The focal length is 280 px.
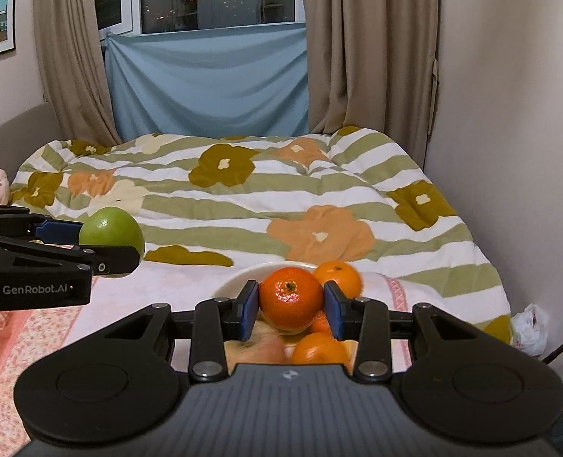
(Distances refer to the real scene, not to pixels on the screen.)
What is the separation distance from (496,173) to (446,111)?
1.467ft

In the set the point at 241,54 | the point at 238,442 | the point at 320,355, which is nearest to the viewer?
the point at 238,442

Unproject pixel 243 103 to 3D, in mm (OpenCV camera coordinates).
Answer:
(-207, -666, 1392)

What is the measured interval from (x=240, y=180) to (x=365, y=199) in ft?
1.312

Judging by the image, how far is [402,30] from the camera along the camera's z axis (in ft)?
3.125

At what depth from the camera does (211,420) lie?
42 mm

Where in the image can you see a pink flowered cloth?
(39,328)

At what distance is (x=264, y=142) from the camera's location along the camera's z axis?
4.012 ft

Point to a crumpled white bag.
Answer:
(529,328)

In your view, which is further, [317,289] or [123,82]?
[123,82]

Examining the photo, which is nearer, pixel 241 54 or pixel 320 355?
pixel 320 355

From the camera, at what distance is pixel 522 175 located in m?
0.632

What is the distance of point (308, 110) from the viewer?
140.5 centimetres

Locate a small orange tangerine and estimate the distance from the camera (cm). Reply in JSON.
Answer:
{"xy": [292, 300], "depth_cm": 12.9}

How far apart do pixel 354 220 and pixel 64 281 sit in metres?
0.729

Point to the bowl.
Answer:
(240, 279)

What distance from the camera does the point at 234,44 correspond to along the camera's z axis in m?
1.203

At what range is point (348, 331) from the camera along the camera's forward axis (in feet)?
0.316

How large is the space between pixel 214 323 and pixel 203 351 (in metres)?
0.017

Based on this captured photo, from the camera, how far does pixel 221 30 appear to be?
1154 mm

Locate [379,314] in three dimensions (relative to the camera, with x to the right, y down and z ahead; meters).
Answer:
(0.032, 0.029, 0.086)

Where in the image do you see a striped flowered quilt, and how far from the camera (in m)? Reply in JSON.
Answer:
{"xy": [285, 199], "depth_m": 0.834}
